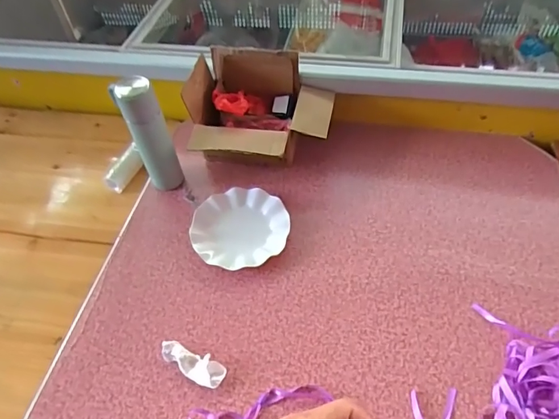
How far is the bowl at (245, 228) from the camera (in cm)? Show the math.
Edges: (189, 229), (290, 228)
True size ≈ 19.3 cm
Size in pixels = √((290 − 189)² + (229 − 228)²) = 101 px
Focal length ≈ 430 px
Depth = focal length × true size / size in pixels = 430 × 19.3 / 101 = 82.2 cm
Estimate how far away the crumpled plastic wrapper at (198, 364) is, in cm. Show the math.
Edges: (161, 343), (223, 380)
True size ≈ 11.2 cm
Size in pixels = √((223 − 161)² + (380 − 343)²) = 72 px
Depth = focal length × true size / size in pixels = 430 × 11.2 / 72 = 66.9 cm
